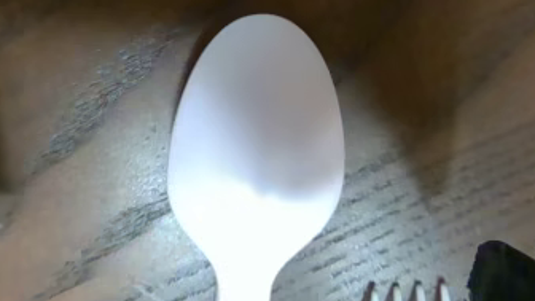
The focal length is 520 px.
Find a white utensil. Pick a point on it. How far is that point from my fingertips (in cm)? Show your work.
Where the fingertips would meet: pixel (221, 276), depth ≈ 9.5 cm
White utensil: pixel (257, 137), depth ≈ 9.7 cm
Forward = object depth - fingertip depth = 9.7 - 9.5 = 0.2 cm
Right of the fingertips ≈ 0.7 cm
Down from the fingertips ≈ -2.5 cm
Distance = sqrt(forward^2 + right^2 + down^2) = sqrt(0.2^2 + 0.7^2 + (-2.5)^2) = 2.6 cm
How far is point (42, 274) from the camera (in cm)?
11.6
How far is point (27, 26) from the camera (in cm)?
9.4
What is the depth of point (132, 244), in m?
0.112
